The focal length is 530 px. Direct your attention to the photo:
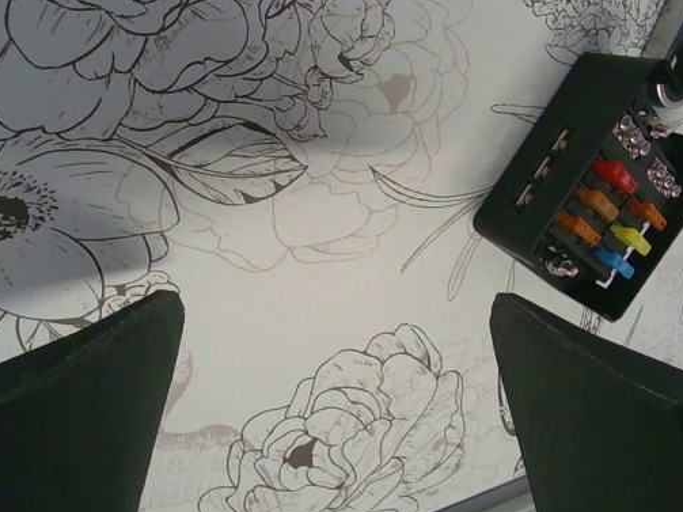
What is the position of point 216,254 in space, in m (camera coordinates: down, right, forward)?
(-0.001, -0.040, 0.173)

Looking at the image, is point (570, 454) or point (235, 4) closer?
point (570, 454)

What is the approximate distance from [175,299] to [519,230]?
0.426 feet

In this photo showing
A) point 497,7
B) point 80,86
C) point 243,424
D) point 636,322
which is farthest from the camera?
point 636,322

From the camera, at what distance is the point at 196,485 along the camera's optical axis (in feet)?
0.68

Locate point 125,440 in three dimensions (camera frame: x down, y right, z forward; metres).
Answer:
(0.040, -0.046, 0.115)

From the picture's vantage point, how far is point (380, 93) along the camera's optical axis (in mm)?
177

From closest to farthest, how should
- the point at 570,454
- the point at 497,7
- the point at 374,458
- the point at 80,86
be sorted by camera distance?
1. the point at 570,454
2. the point at 80,86
3. the point at 497,7
4. the point at 374,458

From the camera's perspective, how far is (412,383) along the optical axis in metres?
0.24

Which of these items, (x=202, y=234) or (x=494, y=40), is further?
(x=494, y=40)

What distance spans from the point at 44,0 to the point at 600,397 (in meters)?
0.14

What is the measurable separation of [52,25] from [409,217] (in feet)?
0.43

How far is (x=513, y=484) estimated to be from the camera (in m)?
0.33

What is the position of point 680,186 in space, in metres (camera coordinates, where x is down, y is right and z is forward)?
(-0.031, 0.154, 0.238)

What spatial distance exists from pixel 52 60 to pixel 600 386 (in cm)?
14.0

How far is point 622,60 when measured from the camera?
0.651 ft

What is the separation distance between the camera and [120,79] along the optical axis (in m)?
0.14

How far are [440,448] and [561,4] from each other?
214 millimetres

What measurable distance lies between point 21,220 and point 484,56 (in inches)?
6.28

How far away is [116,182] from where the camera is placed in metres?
0.15

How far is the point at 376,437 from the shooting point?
24.9 centimetres

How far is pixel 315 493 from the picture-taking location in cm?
24.5

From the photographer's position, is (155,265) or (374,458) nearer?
(155,265)
